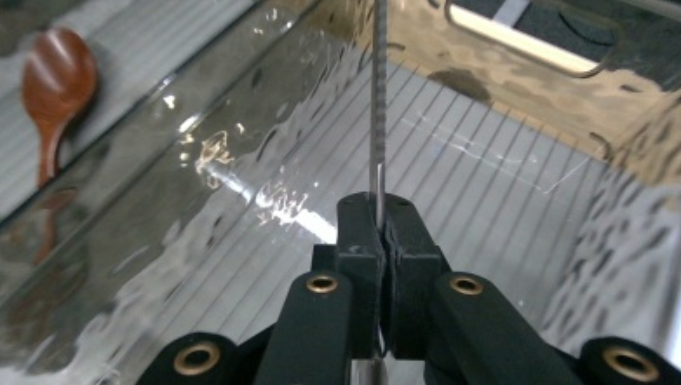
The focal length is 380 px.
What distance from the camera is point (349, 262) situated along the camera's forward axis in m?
0.075

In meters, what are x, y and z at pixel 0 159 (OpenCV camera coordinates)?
(-0.190, -0.018, 0.207)

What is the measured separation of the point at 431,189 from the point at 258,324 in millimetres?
110

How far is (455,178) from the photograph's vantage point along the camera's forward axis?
206mm

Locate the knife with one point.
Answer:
(380, 91)

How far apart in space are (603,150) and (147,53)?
11.10 inches

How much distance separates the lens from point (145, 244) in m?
0.142

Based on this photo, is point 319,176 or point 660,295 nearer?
point 660,295

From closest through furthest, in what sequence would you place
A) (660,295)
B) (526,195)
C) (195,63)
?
(660,295) < (195,63) < (526,195)

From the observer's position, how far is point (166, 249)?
0.509ft

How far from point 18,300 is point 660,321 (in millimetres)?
181

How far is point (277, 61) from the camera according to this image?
16.0 cm

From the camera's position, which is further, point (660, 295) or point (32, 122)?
point (32, 122)

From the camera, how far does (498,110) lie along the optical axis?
228 millimetres

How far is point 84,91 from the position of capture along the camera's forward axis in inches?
8.32

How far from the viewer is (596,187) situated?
0.204 m

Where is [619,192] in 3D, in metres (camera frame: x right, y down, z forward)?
(0.130, 0.000, 0.178)

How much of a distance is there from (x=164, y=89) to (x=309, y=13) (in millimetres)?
69
